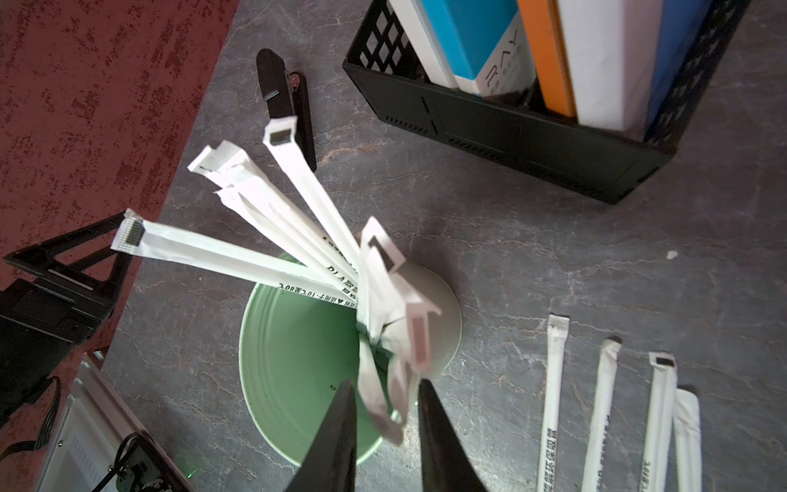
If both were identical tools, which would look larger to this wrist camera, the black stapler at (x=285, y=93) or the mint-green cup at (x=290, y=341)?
the mint-green cup
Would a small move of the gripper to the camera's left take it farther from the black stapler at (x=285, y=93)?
no
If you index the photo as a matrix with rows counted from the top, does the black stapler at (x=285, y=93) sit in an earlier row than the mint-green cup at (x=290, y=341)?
yes
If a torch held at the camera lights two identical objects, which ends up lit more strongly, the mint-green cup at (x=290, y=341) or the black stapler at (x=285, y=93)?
the mint-green cup
